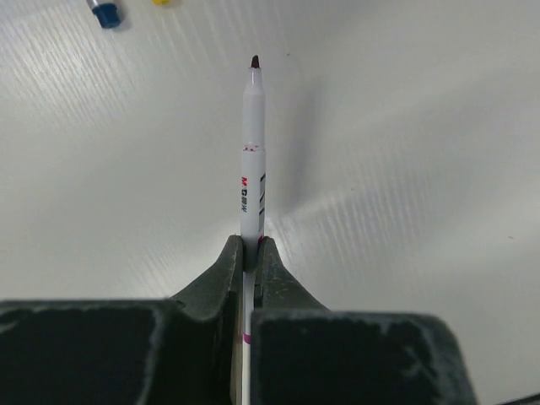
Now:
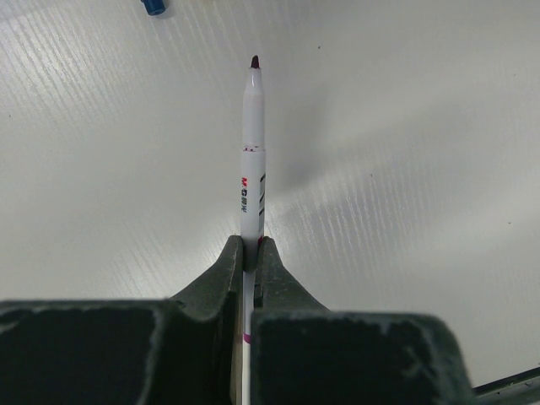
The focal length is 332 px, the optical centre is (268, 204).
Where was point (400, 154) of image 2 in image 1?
[385, 164]
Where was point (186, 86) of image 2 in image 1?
[149, 101]
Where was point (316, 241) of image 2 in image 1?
[298, 258]
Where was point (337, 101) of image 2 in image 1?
[312, 110]
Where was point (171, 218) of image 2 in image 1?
[144, 238]
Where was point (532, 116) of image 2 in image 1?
[537, 117]
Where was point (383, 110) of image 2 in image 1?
[364, 118]
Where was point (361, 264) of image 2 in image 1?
[348, 281]
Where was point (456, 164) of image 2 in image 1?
[450, 173]
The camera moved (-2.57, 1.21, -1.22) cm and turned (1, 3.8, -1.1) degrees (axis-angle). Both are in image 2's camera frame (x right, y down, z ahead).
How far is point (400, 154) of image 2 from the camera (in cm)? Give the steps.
In image 1: (385, 164)
Lens distortion: small
Without the rotation = (385, 164) rotated by (-1, -3.8, 1.1) degrees = (361, 173)
Shift in x = 361 - 400 = -39 px
Pixels from centre = 361 - 268 = 93 px
Depth = (focal length * move right - pixels from centre * move ahead) / shift = (332 * (-2.57) - 93 * (-1.22)) / (-39) = (-853.24 - (-113.46)) / (-39) = -739.78 / (-39) = 19.0 cm
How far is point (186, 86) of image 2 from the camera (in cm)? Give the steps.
In image 1: (149, 101)
Lens distortion: small
Without the rotation = (149, 101) rotated by (-1, -3.8, 1.1) degrees = (126, 102)
Shift in x = 126 - 186 = -60 px
Pixels from centre = 126 - 268 = -142 px
Depth = (focal length * move right - pixels from centre * move ahead) / shift = (332 * (-2.57) - (-142) * (-1.22)) / (-60) = (-853.24 - 173.24) / (-60) = -1026.48 / (-60) = 17.1 cm
